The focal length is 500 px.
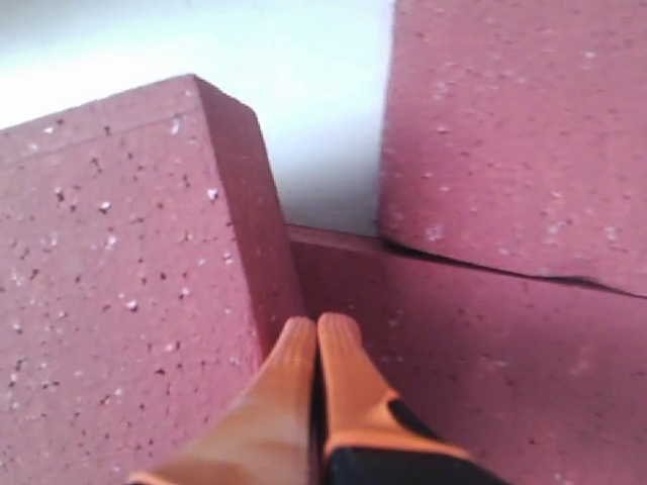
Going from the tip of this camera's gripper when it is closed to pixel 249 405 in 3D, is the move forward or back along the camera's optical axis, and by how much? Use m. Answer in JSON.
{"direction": "back", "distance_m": 0.042}

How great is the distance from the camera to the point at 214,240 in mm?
117

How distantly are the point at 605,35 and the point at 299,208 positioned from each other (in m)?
0.124

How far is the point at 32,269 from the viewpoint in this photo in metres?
0.122

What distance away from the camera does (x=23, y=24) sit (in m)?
0.230

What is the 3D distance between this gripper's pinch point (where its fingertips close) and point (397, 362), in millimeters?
53

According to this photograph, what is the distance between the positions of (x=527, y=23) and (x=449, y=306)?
90 mm

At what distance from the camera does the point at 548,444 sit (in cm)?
15.8

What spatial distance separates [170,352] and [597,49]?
0.148 meters

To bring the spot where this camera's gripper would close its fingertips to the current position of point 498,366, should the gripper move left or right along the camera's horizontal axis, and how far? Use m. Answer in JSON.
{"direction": "right", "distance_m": 0.057}

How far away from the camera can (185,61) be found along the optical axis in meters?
0.218

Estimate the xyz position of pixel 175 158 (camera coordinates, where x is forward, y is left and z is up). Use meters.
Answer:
(0.117, 0.034, 0.015)

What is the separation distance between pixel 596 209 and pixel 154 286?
5.09 inches

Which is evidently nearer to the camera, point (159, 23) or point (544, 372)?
point (544, 372)

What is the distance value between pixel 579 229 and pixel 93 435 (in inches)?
5.82

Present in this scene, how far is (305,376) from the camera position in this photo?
0.088 metres

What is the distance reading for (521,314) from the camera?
0.157 m

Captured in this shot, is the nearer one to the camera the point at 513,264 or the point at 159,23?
the point at 513,264

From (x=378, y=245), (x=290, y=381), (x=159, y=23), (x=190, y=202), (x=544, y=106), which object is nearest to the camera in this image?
(x=290, y=381)

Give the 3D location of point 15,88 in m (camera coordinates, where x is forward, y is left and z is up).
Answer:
(0.233, 0.142, 0.062)

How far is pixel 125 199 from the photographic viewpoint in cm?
11.9

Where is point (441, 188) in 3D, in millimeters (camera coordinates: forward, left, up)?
(160, -38, 11)

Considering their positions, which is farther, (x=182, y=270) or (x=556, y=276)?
(x=556, y=276)

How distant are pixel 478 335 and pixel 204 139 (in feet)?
0.344

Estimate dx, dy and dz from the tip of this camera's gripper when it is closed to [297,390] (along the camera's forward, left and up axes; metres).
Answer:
(-0.037, 0.003, 0.004)

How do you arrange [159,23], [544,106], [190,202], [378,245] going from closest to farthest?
[190,202]
[544,106]
[378,245]
[159,23]

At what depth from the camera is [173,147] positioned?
11.6 cm
